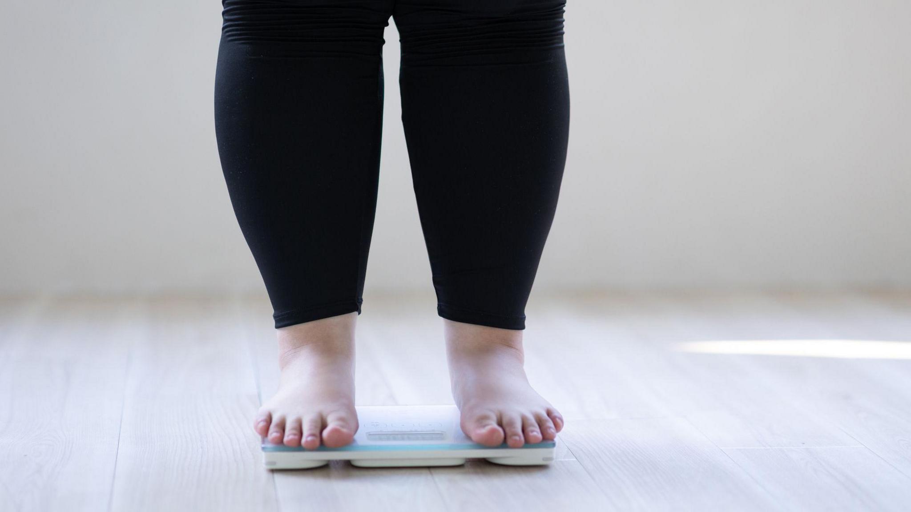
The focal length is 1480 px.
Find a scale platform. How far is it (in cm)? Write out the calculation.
Pixel: (407, 444)
Opposite edges: (262, 446), (552, 441)
Size in pixels = √((552 − 262)² + (446 − 441)²) = 290 px
Real size ≈ 29.0 cm
Depth = focal length × real size ÷ size in pixels = 1480 × 29.0 ÷ 290 = 148.0 cm
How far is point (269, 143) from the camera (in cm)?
151.7
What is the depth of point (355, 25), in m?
1.535
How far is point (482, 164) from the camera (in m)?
1.547
